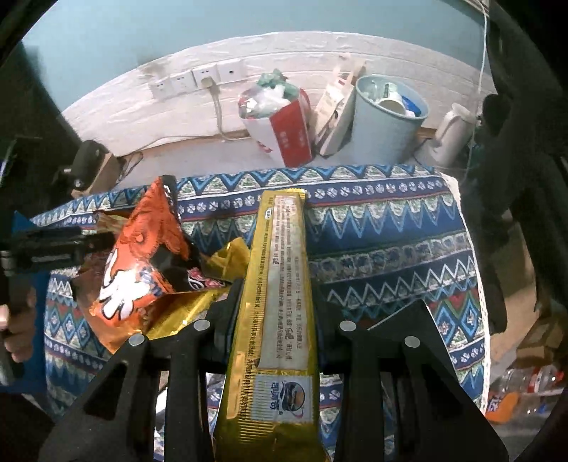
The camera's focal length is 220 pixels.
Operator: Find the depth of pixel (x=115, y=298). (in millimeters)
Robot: approximately 117 mm
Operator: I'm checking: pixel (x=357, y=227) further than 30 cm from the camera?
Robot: no
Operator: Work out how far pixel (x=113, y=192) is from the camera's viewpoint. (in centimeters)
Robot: approximately 25.4 cm
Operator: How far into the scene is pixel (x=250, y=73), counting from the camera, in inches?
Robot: approximately 22.7 in
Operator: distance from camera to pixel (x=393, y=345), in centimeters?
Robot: approximately 6.6 cm
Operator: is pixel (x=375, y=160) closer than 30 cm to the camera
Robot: no
